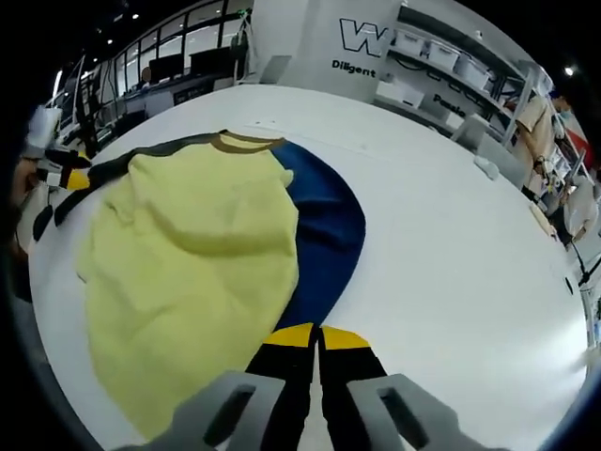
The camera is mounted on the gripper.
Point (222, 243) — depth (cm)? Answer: 16.1 centimetres
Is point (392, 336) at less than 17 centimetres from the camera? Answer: yep
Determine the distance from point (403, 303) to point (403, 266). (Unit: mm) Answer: 41 millimetres
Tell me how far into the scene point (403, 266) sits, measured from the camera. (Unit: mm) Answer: 181 millimetres
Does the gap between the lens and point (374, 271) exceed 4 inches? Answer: yep
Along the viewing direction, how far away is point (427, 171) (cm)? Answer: 35.1 centimetres
